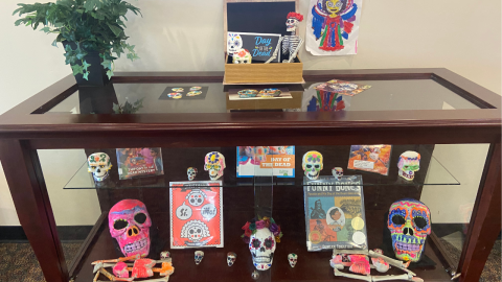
Question: Taking depth into account, what's the distance between the miniature skull figurine at pixel (x=409, y=228) and the decorated skull with flowers at pixel (x=261, y=240)? Answer in a sentence.
Answer: The miniature skull figurine at pixel (x=409, y=228) and the decorated skull with flowers at pixel (x=261, y=240) are 54 cm apart.

Question: How far away from the viewer does the miniature skull figurine at pixel (x=409, y=228) sit? Answer in a sentence.
Answer: Along the camera's viewing axis, the miniature skull figurine at pixel (x=409, y=228) is 143 cm out.

Question: How far off is the book cover with skull at pixel (x=335, y=213) from whoever took this picture? Answer in a sentence.
Answer: The book cover with skull at pixel (x=335, y=213) appears at a camera distance of 150 cm.

Question: Taking depth into account, what's the distance between pixel (x=368, y=224) and pixel (x=284, y=219)? Answer in a sentence.
Answer: Measured point to point, pixel (x=368, y=224) and pixel (x=284, y=219) are 32 cm apart.

Question: How far away from the viewer does the black vase sit? Answer in a sentence.
Answer: The camera sees the black vase at a depth of 141 cm.

